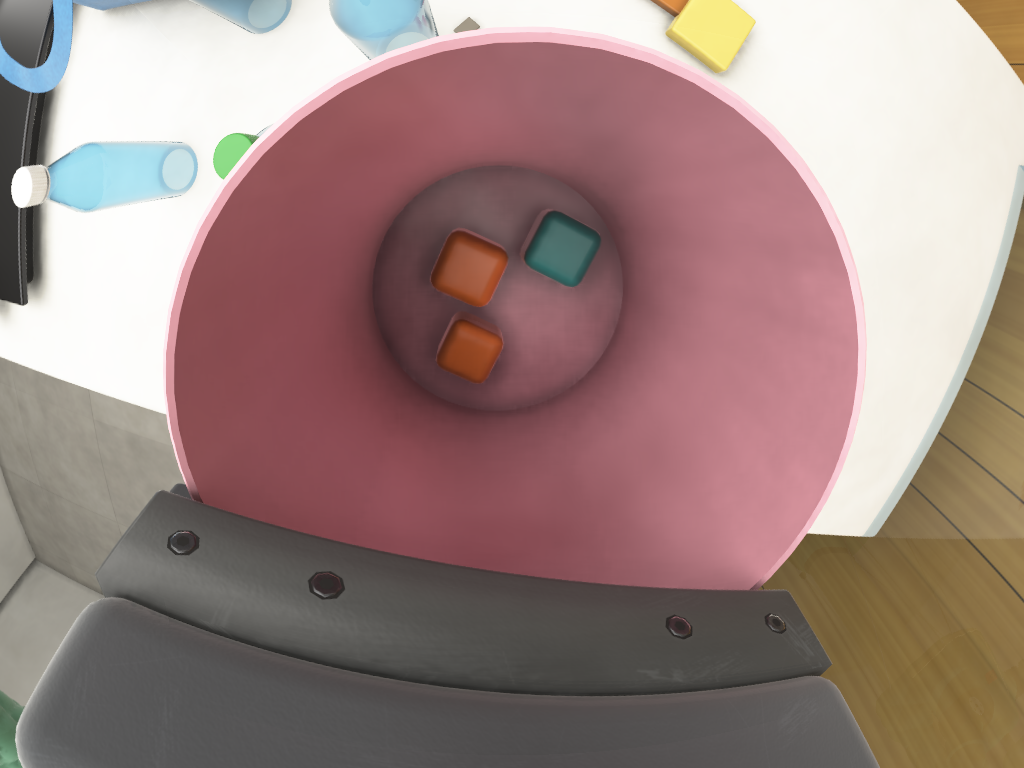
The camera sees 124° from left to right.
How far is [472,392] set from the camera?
0.619 ft

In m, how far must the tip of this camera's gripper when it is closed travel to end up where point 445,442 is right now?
0.02

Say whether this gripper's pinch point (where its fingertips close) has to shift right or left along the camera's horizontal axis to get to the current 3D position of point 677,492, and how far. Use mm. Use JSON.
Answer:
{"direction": "right", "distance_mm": 52}

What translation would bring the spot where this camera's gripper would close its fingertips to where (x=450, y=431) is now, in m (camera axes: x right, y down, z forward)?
(-0.011, 0.005, 0.017)

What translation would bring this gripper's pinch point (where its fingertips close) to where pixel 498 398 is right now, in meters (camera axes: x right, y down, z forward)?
(0.006, -0.006, 0.039)

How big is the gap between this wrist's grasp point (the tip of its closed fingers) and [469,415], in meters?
0.03

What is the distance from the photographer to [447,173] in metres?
0.15

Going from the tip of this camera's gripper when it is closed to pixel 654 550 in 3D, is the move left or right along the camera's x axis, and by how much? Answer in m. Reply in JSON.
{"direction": "right", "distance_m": 0.045}

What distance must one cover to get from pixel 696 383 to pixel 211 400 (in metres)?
0.11

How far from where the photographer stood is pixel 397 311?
0.17 meters

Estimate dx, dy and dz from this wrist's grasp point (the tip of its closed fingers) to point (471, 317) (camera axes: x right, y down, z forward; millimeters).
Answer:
(-3, -36, 16)

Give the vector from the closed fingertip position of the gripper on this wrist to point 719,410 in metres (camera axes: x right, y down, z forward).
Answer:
(0.062, -0.006, -0.044)

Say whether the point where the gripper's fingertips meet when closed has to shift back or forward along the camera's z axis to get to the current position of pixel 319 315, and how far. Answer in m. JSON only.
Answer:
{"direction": "back", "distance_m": 0.036}

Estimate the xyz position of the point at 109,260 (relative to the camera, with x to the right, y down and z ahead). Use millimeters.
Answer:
(-524, -161, 443)

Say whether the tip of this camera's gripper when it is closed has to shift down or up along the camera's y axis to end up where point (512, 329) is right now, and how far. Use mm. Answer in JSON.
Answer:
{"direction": "up", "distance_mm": 33}

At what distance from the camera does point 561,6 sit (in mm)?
378

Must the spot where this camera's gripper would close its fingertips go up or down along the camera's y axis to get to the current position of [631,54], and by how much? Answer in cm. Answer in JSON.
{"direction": "up", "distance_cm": 5.0}

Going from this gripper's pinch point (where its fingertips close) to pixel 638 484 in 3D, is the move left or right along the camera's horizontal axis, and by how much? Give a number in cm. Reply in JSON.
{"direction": "right", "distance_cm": 4.6}

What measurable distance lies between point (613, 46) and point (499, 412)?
6.18 inches

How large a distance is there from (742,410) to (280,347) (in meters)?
0.10
